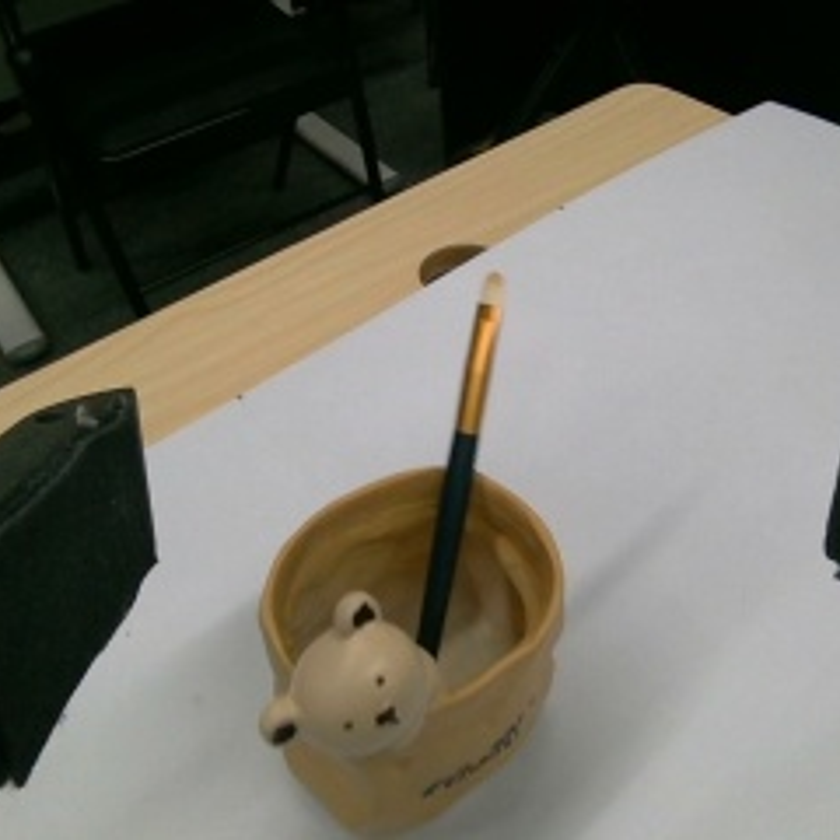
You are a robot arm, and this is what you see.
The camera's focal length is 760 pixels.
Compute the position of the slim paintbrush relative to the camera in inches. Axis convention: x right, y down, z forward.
(0.6, -1.2, 8.0)
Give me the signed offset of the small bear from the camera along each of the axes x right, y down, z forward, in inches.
(-0.6, 2.1, 5.9)
